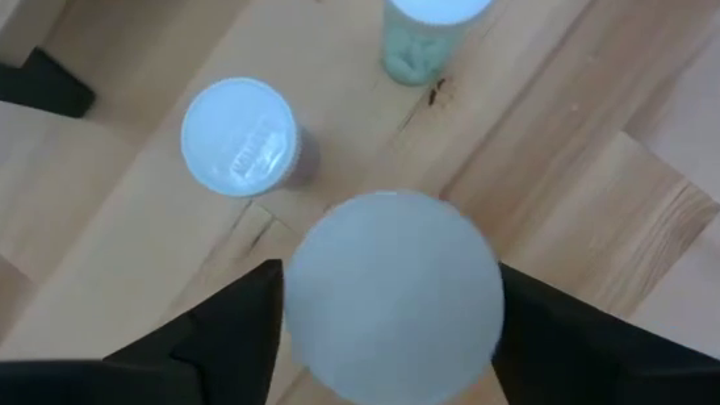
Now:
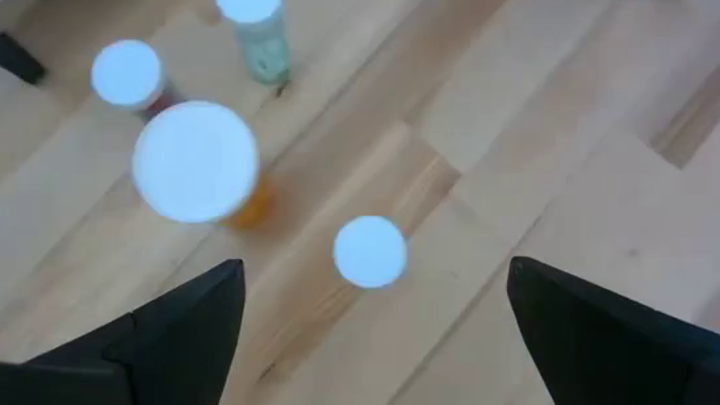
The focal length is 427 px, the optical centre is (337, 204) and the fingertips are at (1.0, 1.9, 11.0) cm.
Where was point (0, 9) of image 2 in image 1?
[11, 32]
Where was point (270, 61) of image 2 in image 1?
[421, 55]
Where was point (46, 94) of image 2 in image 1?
[101, 125]
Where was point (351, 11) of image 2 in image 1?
out of view
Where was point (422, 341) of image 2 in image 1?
out of view
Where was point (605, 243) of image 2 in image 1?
out of view
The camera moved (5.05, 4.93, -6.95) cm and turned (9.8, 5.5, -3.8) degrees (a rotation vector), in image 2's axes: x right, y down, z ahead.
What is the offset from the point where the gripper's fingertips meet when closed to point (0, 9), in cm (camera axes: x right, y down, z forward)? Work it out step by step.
In image 1: (11, 32)
Lens distortion: small
Without the rotation = (11, 32) rotated by (-9.8, -5.5, 3.8) degrees = (-26, 80)
Disparity in y = 80 − 9 = 71 px
Pixels from centre = 80 − 204 = -124 px
Depth = (focal length × move down − pixels from centre × move ahead) ÷ disparity = (427 × 4.93 − (-124) × (-6.95)) ÷ 71 = (2105.11 − 861.8) ÷ 71 = 1243.31 ÷ 71 = 17.5 cm
Right of the camera ≈ -14.0 cm
Down from the camera ≈ -8.1 cm
From the fingertips = (right, down, depth) − fingertips = (-14.0, -8.1, 17.5) − (1.0, 1.9, 11.0) = (-15.0, -10.0, 6.5) cm
Would the fingertips close on that exact spot? no
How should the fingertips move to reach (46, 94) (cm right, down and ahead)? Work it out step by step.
In image 1: (101, 125)
Lens distortion: small
Without the rotation = (101, 125) rotated by (-9.8, -5.5, 3.8) degrees = (54, 179)
Disparity in y = 179 − 94 = 85 px
Pixels from centre = 179 − 204 = -25 px
Depth = (focal length × move down − pixels from centre × move ahead) ÷ disparity = (427 × 4.93 − (-25) × (-6.95)) ÷ 85 = (2105.11 − 173.75) ÷ 85 = 1931.36 ÷ 85 = 22.7 cm
Right of the camera ≈ -15.7 cm
Down from the camera ≈ -6.0 cm
From the fingertips = (right, down, depth) − fingertips = (-15.7, -6.0, 22.7) − (1.0, 1.9, 11.0) = (-16.7, -7.9, 11.7) cm
Would the fingertips close on that exact spot? no
